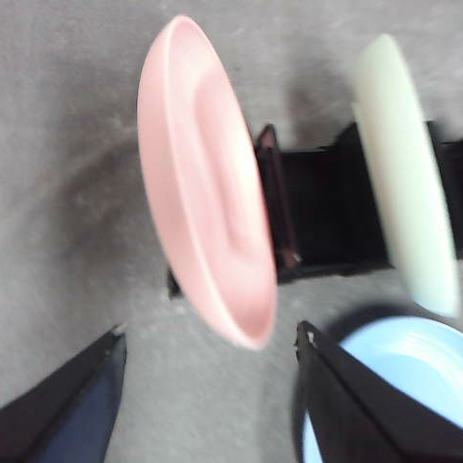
How far is the pink plate located at column 215, row 176 from where the fingertips are?
roughly 19.5 cm
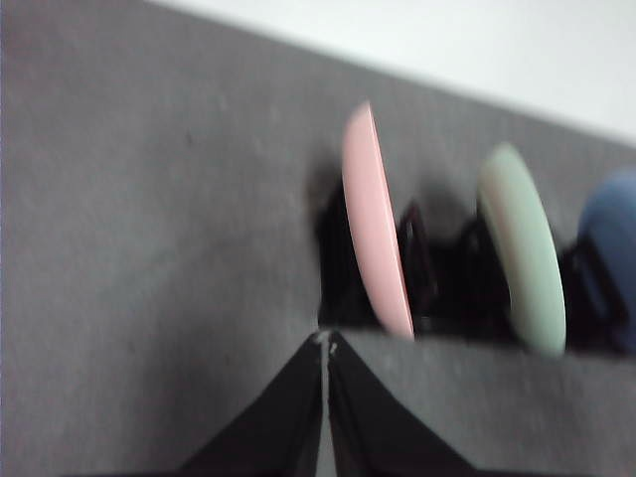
How far is the pink plate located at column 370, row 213 from where the fingertips are?
roughly 18.4 cm
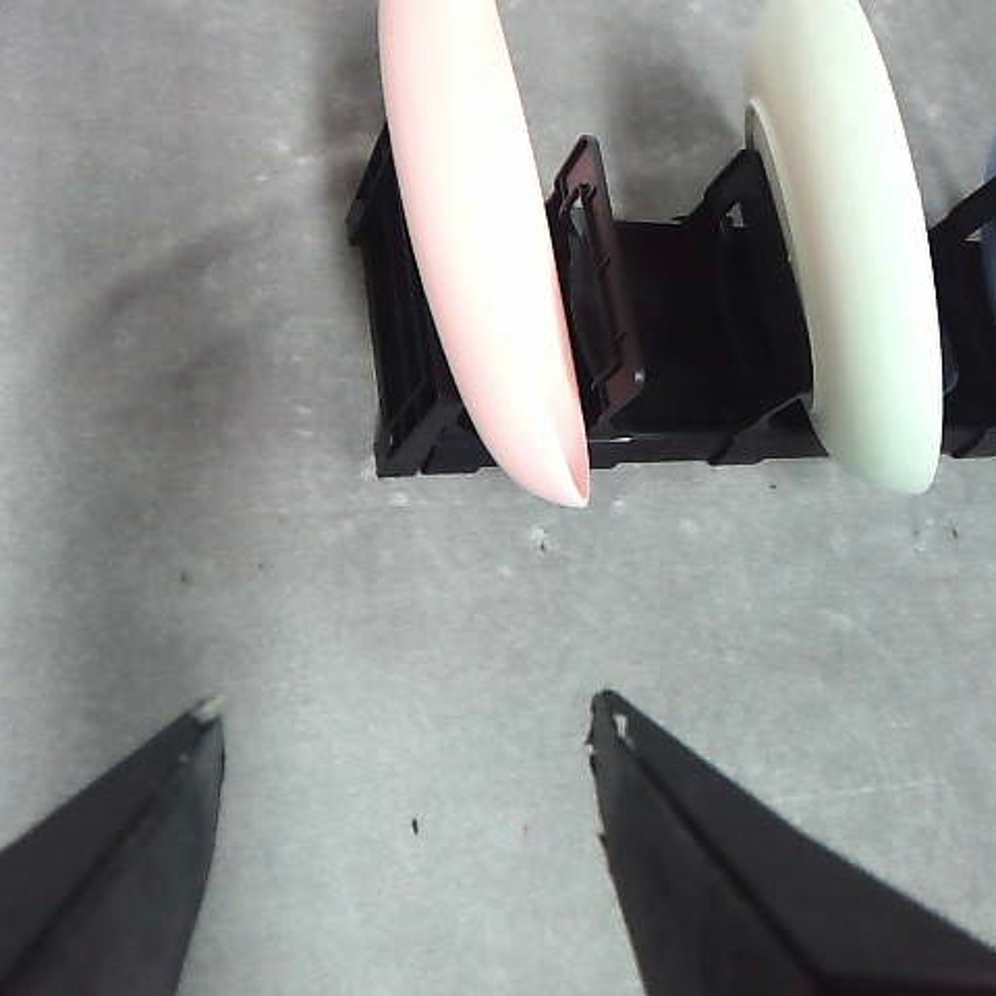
How far is the rack located at column 681, row 310 from where the fingertips are?
roughly 35.4 cm
